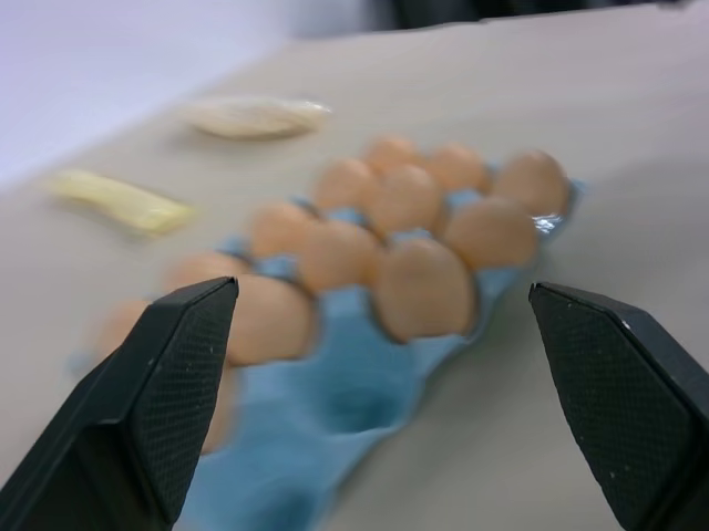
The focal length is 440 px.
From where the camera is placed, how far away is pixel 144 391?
60mm

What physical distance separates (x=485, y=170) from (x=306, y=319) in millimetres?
152

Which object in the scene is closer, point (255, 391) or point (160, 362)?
point (160, 362)

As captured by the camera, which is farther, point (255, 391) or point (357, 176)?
point (357, 176)

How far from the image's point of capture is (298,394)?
0.158 m

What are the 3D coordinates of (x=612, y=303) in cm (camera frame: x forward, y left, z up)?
(7.9, -4.7, -0.7)

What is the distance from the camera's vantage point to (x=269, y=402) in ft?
0.507

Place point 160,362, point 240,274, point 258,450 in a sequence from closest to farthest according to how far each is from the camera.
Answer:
1. point 160,362
2. point 258,450
3. point 240,274

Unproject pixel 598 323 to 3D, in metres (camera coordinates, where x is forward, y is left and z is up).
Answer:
(0.076, -0.043, -0.010)

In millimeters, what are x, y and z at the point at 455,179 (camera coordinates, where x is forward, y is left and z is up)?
(261, -61, 52)

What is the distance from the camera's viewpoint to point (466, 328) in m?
0.180

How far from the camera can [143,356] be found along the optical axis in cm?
6.4

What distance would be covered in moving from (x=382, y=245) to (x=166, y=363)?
15.8 centimetres

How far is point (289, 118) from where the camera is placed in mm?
468

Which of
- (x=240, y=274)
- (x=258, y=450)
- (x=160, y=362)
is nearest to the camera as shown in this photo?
(x=160, y=362)

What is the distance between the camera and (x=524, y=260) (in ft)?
0.646

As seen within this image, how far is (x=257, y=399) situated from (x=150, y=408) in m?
0.097

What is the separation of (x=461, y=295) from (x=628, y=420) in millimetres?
113

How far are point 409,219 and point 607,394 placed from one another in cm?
16.5

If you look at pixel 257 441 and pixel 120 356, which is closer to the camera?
pixel 120 356

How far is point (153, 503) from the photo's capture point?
63 millimetres

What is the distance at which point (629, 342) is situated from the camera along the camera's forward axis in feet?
0.225

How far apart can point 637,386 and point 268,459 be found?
11.6 centimetres
